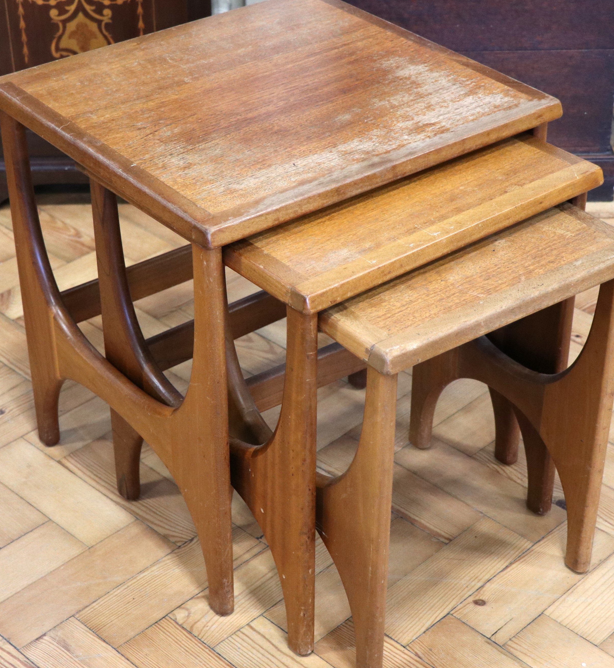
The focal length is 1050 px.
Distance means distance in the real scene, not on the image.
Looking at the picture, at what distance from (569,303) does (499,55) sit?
39.0 inches

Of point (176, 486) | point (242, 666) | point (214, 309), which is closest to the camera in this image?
point (214, 309)

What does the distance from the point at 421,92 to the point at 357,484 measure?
1.73 ft

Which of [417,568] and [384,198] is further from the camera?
[417,568]

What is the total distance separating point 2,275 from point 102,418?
0.52 meters

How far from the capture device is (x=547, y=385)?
1.44 metres

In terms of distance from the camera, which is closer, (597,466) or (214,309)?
(214,309)

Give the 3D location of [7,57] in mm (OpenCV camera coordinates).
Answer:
(-624, -576, 2191)

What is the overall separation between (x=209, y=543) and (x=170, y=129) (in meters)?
0.54

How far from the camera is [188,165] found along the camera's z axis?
48.3 inches

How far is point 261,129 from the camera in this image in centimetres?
130

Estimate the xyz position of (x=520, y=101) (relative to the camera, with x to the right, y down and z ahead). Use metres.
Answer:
(0.28, -0.30, 1.36)

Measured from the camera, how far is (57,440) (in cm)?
176

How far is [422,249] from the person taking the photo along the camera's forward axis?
45.5 inches

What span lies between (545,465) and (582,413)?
195 mm

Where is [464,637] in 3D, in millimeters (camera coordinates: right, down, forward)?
(215, 413, 1426)

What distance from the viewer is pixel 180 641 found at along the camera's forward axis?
1.42 metres

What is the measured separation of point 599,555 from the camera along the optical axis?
61.1 inches

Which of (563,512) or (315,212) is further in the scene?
(563,512)

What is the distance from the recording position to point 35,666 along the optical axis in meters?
1.39

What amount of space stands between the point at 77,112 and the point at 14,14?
95 cm

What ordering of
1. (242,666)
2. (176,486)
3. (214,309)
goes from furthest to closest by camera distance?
(176,486) → (242,666) → (214,309)

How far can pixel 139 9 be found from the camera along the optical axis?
2168mm
